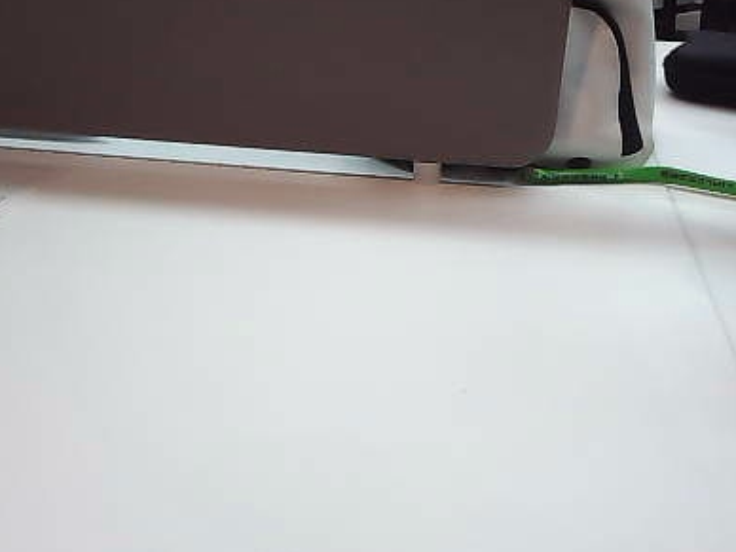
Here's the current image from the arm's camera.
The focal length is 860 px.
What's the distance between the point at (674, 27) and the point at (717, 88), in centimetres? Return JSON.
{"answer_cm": 260.8}
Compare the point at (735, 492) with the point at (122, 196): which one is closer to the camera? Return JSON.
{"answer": "point at (735, 492)"}
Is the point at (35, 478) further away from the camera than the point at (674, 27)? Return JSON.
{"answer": false}
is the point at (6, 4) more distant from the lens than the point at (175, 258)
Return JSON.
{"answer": true}
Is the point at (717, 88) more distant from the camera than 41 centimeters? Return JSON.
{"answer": true}
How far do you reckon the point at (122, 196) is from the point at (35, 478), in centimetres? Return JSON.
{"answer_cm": 34.7}
